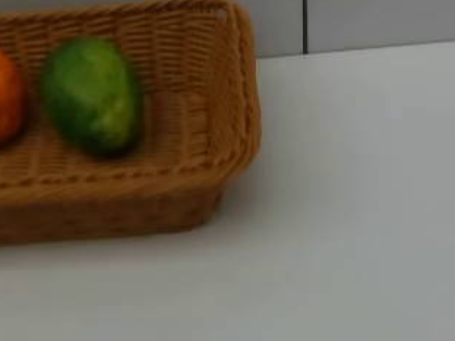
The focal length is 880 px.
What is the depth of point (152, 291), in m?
0.51
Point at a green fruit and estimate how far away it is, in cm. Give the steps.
Location: (92, 95)
Opposite edges: (92, 38), (92, 152)
Size in pixels = 152 − 38 = 114 px
Actual size ≈ 7.6 cm
Distance from the camera = focal length × actual size ÷ size in pixels = 880 × 7.6 ÷ 114 = 58.7 cm
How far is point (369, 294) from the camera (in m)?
0.49
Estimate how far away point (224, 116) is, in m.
0.56
